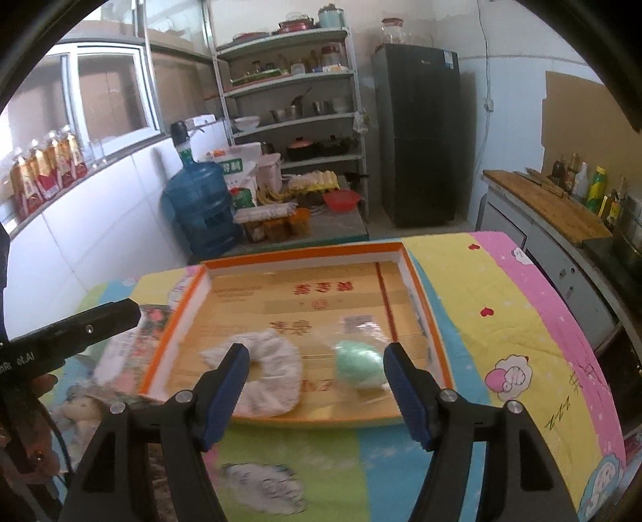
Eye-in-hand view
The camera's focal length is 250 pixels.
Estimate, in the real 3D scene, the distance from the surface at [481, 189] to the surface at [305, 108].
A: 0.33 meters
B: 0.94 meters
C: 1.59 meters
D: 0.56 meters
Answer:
C
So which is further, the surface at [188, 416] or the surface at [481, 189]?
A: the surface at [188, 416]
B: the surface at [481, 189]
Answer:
B
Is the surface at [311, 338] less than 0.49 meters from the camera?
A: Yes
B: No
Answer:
A
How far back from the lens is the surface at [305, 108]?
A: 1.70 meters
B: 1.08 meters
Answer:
A
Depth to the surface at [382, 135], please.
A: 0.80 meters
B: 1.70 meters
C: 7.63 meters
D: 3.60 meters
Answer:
B
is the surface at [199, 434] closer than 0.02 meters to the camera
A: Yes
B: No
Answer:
B
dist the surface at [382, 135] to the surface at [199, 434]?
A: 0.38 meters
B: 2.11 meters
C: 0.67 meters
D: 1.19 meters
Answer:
B
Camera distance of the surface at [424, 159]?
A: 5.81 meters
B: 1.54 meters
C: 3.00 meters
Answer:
B
